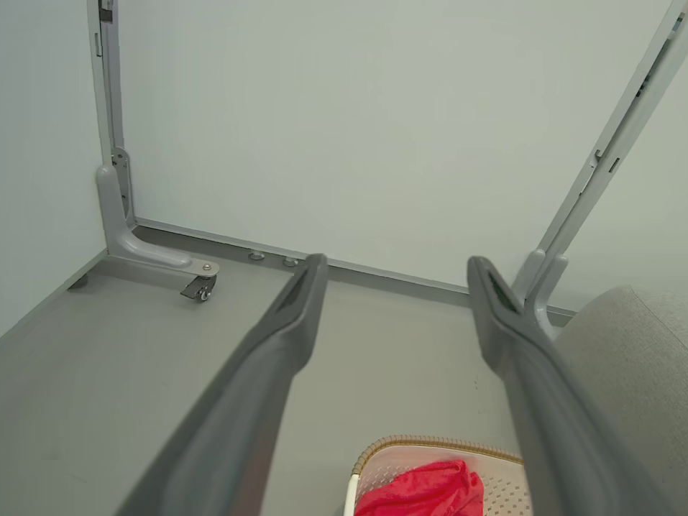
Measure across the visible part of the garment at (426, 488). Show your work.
True size ≈ 13.7 cm
Opposite edges: (376, 488), (483, 488)
Size in the image = 483 − 376 = 107 px
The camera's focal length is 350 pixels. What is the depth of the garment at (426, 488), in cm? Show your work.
Distance from the camera = focal length × true size / size in the image = 350 × 13.7 / 107 = 44.8 cm
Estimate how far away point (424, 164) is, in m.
0.753
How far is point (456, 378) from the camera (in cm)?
76.5
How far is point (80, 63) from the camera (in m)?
0.500
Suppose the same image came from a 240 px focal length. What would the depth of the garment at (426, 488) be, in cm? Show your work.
Distance from the camera = focal length × true size / size in the image = 240 × 13.7 / 107 = 30.7 cm
